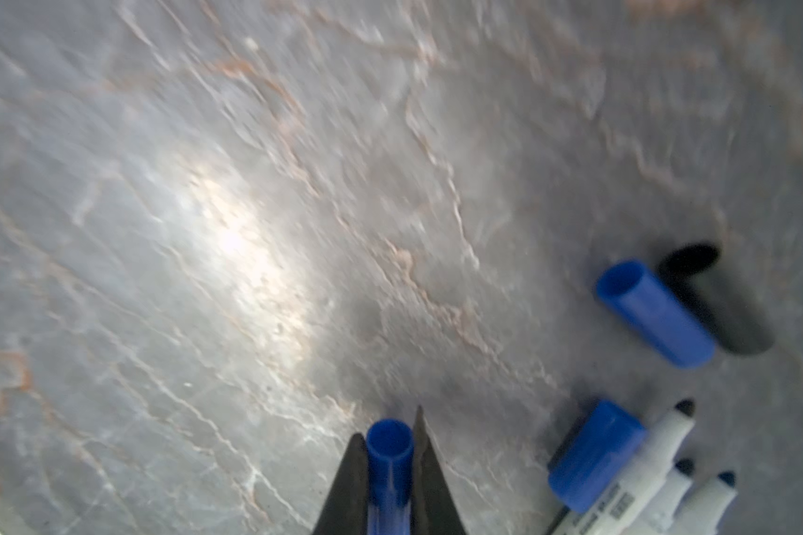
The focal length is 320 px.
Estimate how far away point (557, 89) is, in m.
0.09
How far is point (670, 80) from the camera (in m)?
0.09
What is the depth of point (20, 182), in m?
0.09
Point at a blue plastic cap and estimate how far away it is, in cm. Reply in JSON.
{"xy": [610, 437], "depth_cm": 9.9}
